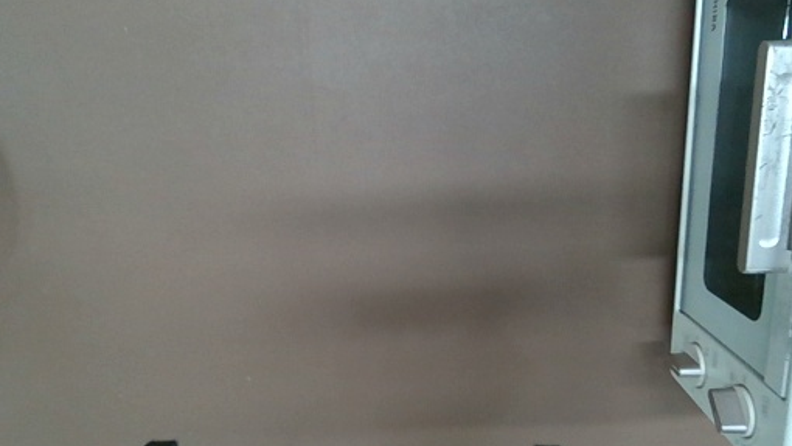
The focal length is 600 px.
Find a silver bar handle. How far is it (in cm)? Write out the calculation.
Location: (777, 157)
Edges: (761, 274), (789, 41)
Size in the image = sqrt((789 - 761)**2 + (274 - 41)**2) = 235 px
Physical size ~ 13.6 cm
Depth = focal length * physical size / size in the image = 600 * 13.6 / 235 = 34.7 cm
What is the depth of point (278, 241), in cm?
55.8
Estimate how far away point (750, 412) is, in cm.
40.6
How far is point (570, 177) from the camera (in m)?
0.539
